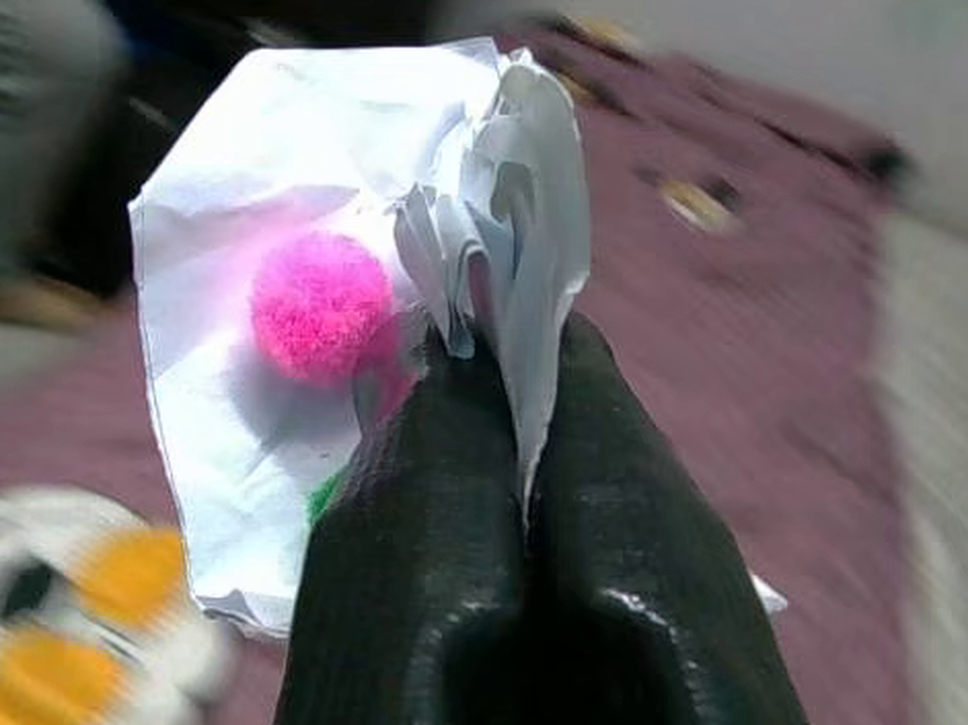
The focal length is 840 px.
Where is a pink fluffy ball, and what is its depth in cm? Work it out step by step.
Position in the image: (323, 292)
Endpoints: (276, 364), (356, 242)
Apparent size = √((356 − 276)² + (364 − 242)²) = 146 px
Real size ≈ 2.0 cm
Distance = focal length × real size / apparent size = 840 × 2.0 / 146 = 11.5 cm
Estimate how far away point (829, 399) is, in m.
0.742
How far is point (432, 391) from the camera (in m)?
0.077
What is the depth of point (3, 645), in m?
0.396
